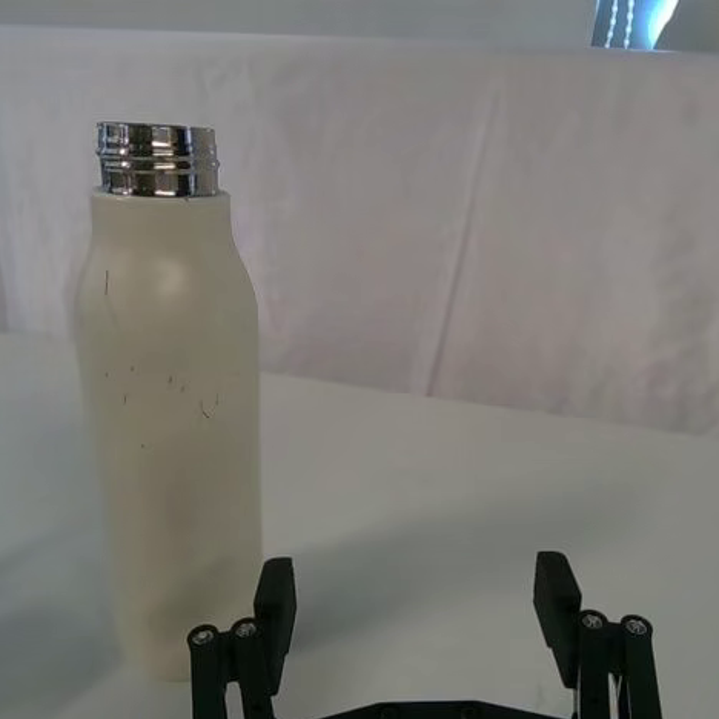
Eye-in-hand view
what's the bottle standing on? The bottle is standing on a white tabletop.
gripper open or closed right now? The gripper is open, with its two fingers spread apart.
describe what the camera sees A scuffed cream bottle with a shiny metal neck and no lid stands on a white surface in front of a pale fabric backdrop, with black gripper fingers at the bottom of the view.
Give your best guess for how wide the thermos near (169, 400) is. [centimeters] Approximately 6.2 centimetres.
